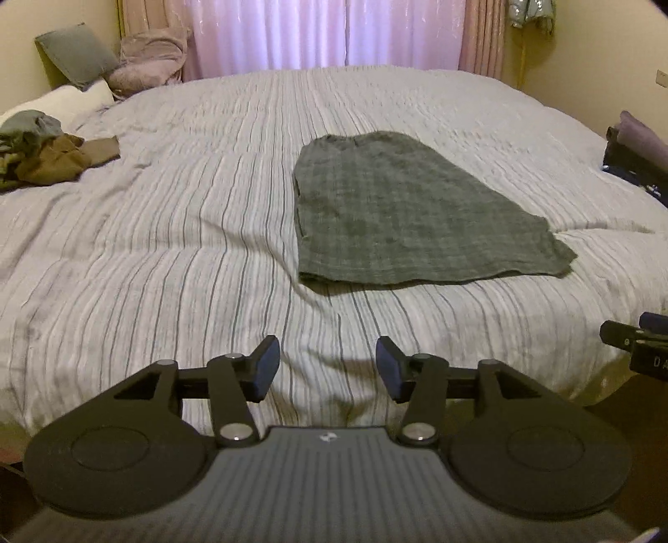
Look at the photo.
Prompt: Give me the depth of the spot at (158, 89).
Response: I'd estimate 114 cm.

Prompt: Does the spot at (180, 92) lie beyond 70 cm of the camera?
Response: Yes.

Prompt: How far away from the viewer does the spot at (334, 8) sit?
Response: Approximately 146 cm.

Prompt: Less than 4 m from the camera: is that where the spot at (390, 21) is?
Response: Yes.

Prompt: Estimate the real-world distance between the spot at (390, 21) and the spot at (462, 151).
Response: Somewhere around 173 cm.

